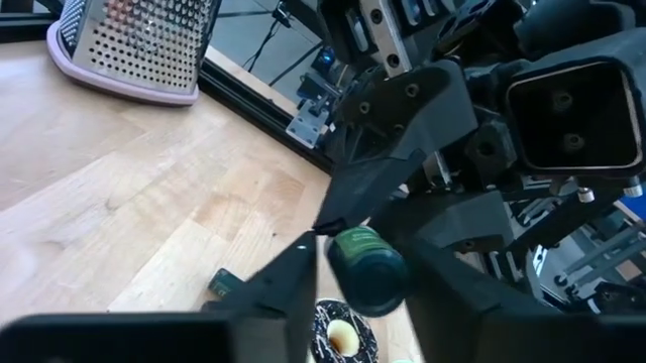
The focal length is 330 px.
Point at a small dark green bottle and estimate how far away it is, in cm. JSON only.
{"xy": [365, 271], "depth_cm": 8.3}
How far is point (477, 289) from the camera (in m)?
0.066
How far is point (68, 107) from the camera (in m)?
0.315
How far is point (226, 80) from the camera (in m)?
0.517
